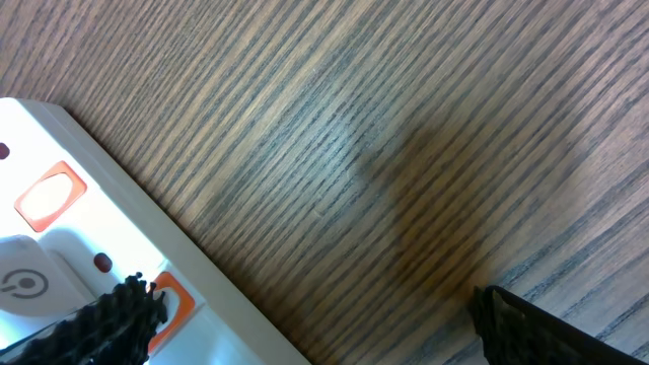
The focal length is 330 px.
Question: I need to know whether the orange-red switch at pixel [170, 297] is less than 9 cm from the hand's fingertips.
Answer: Yep.

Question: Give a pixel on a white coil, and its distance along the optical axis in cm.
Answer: I don't see any white coil in this image.

